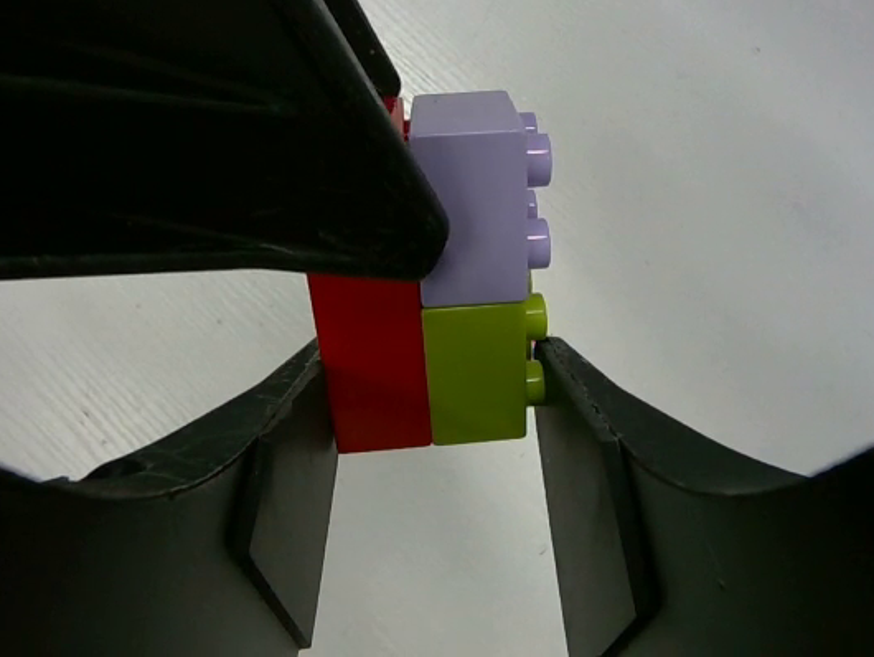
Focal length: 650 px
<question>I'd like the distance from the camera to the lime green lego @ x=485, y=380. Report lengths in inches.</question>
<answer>Roughly 4.9 inches</answer>
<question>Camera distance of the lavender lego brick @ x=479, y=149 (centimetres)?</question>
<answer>Roughly 10.4 centimetres</answer>
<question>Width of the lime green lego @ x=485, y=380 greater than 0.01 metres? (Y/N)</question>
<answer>Y</answer>
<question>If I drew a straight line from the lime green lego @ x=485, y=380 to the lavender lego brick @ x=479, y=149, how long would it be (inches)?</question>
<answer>Roughly 1.8 inches</answer>
